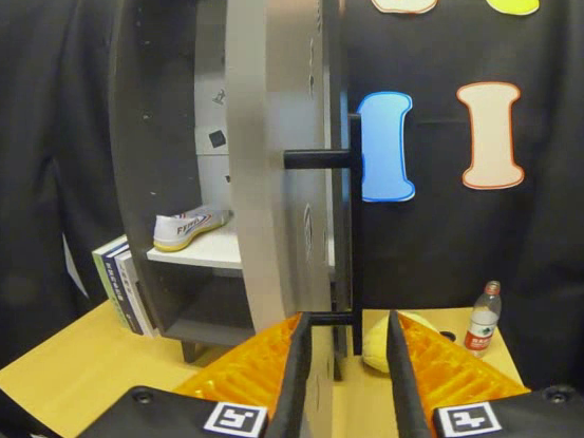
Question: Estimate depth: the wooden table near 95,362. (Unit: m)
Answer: Roughly 0.673 metres from the viewpoint.

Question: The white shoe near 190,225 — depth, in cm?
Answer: 64.0 centimetres, roughly.

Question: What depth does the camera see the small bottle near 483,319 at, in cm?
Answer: Around 59.5 centimetres.

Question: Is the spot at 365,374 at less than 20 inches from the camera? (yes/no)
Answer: no

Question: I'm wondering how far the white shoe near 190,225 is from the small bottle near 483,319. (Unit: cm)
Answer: They're about 60.9 centimetres apart.

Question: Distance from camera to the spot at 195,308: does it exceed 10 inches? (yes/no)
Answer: yes

